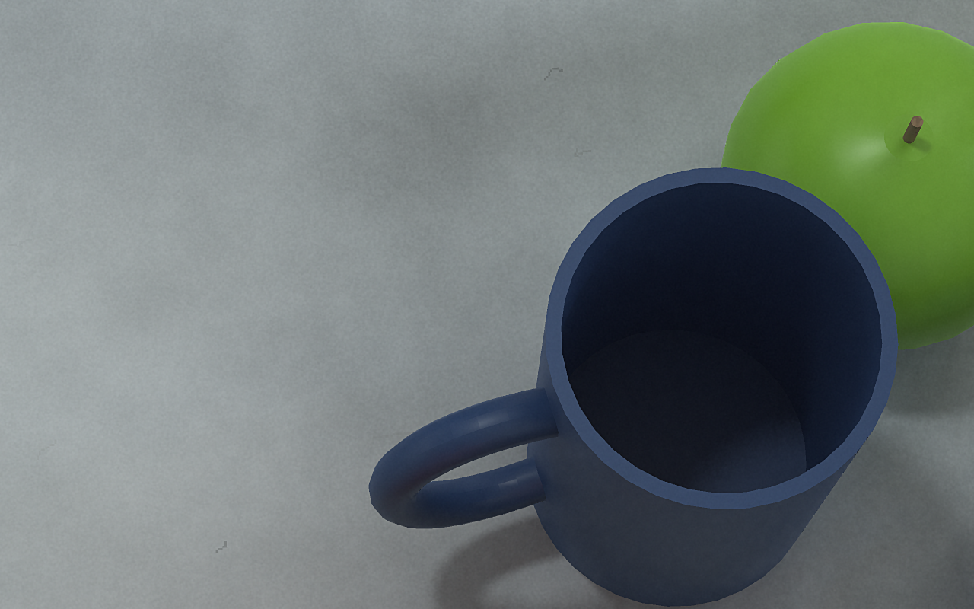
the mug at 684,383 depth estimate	61.1 cm
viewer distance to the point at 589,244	50.6 cm
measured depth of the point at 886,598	60.2 cm
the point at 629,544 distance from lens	54.5 cm
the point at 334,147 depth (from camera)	62.8 cm
